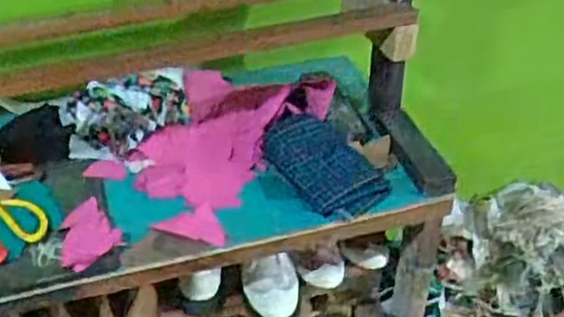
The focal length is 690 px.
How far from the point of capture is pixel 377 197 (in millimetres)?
1060

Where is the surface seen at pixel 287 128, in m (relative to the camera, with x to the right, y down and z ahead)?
(0.008, -0.050, 1.150)

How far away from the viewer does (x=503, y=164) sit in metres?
1.932

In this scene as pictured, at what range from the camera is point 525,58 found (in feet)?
6.016

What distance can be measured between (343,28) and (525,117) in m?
1.118

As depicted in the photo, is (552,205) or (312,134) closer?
(312,134)

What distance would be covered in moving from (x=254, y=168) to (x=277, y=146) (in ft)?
0.173

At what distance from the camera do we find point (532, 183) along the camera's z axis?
6.409 ft

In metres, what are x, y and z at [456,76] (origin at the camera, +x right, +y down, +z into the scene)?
(0.424, -0.202, 1.722)

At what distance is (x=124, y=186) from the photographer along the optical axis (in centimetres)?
108.6

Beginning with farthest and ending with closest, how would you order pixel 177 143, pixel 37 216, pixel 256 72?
1. pixel 256 72
2. pixel 177 143
3. pixel 37 216

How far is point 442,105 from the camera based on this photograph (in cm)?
174.8

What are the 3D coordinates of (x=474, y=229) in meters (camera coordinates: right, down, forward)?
(0.494, 0.183, 1.828)

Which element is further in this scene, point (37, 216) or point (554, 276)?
point (554, 276)

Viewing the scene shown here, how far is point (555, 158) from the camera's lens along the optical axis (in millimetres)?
2047

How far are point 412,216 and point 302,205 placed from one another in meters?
0.174

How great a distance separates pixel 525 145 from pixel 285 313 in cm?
111.4

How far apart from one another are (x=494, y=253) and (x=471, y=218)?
124 millimetres

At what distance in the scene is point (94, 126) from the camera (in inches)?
46.35

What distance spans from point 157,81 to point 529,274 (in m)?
1.073

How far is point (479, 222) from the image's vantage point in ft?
6.066

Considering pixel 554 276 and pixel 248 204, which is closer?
pixel 248 204

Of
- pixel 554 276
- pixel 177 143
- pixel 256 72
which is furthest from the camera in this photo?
pixel 554 276
